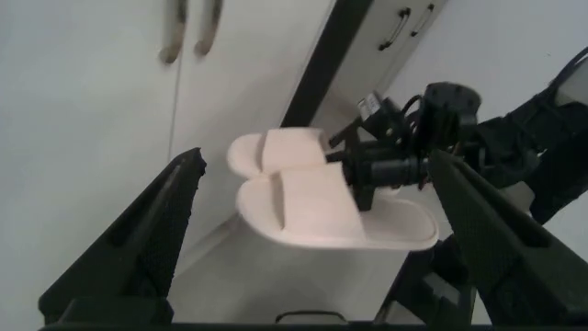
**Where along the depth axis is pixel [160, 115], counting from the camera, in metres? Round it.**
0.27 m

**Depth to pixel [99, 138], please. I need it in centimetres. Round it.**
22 cm

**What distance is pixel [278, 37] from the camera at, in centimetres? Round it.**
37 cm

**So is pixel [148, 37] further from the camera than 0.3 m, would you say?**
No

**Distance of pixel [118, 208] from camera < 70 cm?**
Yes

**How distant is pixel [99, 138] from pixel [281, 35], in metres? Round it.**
0.24 m

